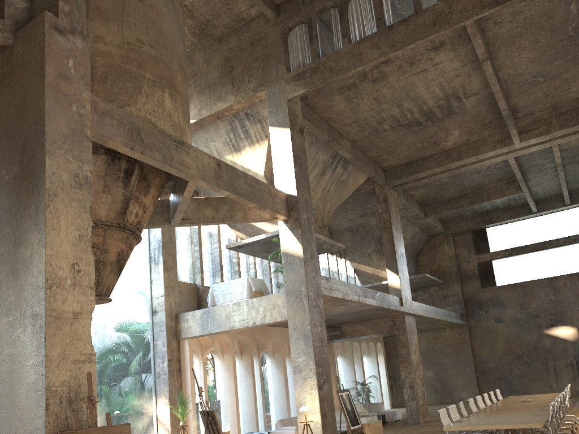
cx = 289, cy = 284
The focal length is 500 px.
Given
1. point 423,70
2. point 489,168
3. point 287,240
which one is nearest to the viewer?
point 287,240

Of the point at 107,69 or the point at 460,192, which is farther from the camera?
the point at 460,192

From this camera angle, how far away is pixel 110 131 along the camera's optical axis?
7.69 metres

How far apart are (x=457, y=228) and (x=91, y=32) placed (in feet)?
71.3

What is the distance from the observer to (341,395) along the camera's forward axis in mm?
11019

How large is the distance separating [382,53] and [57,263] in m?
8.93

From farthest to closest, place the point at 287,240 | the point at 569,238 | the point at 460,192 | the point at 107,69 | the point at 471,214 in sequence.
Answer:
the point at 471,214 > the point at 569,238 > the point at 460,192 > the point at 287,240 > the point at 107,69

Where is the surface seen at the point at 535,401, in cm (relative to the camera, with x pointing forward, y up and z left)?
(1242, -293, -615)

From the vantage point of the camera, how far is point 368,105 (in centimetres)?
1424

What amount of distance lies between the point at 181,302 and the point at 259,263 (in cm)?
4668

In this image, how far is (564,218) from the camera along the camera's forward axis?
49489 millimetres

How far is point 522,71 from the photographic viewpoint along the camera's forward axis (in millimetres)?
13320

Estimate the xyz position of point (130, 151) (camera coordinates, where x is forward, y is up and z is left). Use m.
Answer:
(8.01, 2.14, 2.57)

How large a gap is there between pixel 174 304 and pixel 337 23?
8607mm

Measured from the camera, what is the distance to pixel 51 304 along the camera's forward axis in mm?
5356

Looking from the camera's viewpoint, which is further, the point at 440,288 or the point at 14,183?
the point at 440,288

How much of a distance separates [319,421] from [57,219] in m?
7.35

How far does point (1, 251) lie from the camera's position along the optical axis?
589 cm

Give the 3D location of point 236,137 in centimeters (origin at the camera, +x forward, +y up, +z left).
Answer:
(1430, 422, 152)

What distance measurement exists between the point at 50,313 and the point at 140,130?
4104 mm

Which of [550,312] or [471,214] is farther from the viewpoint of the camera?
[471,214]

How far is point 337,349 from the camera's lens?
883 inches

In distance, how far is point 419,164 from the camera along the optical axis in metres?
18.1
